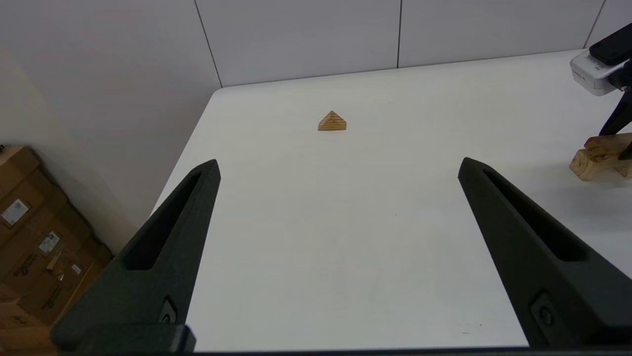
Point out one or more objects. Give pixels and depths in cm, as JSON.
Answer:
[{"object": "triangular building blocks", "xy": [332, 121], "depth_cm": 54.1}]

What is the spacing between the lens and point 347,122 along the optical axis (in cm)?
55.2

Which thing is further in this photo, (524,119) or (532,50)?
(532,50)

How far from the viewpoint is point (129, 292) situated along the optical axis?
67mm

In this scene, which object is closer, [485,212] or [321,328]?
[485,212]

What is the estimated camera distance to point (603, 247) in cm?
32.7

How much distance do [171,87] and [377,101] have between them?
1.558ft

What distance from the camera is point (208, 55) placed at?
2.242ft

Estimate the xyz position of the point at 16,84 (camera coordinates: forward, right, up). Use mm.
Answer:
(764, -735, 235)

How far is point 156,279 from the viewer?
0.071 metres

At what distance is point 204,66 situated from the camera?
0.700 metres

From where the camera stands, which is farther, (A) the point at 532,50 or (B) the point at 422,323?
(A) the point at 532,50

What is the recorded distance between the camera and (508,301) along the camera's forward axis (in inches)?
11.59

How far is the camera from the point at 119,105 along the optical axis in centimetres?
75.6

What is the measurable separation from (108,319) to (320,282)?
0.925ft

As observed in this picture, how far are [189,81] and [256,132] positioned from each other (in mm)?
289

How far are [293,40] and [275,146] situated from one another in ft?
0.925

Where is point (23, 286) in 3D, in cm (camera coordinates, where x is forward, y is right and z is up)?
(89.3, -83.9, -29.3)
